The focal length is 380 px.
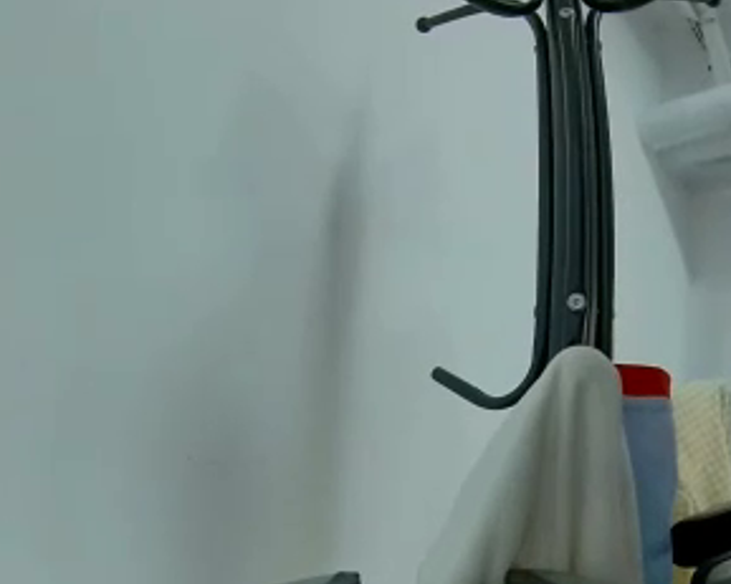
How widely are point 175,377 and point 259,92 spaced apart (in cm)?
45.0

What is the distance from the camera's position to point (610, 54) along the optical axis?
3.925 feet

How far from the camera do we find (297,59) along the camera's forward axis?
64.0 centimetres

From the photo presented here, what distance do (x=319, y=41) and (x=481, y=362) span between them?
0.68m

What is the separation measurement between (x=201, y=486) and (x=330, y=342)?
28.9 cm

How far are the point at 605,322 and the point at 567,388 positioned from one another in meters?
0.16

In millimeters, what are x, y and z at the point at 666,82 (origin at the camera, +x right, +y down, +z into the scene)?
(1332, -1076, 1434)

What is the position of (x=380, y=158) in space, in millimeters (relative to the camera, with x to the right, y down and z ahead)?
(23, -238, 687)

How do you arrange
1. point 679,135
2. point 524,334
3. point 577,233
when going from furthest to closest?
point 679,135
point 524,334
point 577,233

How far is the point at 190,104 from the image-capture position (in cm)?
55.4

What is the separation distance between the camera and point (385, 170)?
689 mm

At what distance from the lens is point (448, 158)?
0.76 meters

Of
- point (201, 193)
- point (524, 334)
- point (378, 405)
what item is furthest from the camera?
point (524, 334)

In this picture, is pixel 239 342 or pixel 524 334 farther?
pixel 524 334

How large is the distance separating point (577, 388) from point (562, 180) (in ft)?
0.66

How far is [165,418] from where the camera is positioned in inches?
18.86

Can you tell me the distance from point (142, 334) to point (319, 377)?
0.26 meters

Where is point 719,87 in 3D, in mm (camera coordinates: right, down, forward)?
(1124, -777, 943)

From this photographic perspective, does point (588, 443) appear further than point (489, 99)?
No

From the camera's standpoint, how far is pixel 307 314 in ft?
1.94

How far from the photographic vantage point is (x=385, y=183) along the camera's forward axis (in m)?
0.69

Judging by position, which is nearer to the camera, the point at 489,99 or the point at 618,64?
the point at 489,99

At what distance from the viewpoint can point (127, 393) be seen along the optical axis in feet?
1.52
